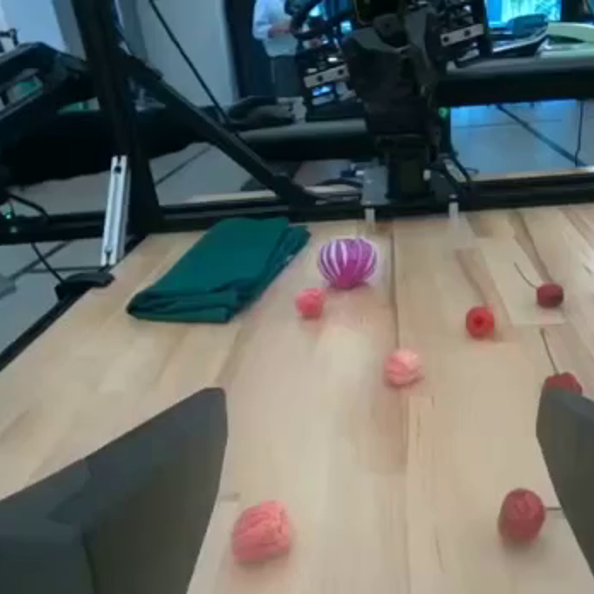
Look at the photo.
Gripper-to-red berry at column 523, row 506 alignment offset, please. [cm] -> 7.5 centimeters to the right, 12.0 centimeters down
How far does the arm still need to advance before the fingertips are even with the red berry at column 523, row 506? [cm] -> ~11.4 centimeters
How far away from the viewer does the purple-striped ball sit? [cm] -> ~51.9 centimeters
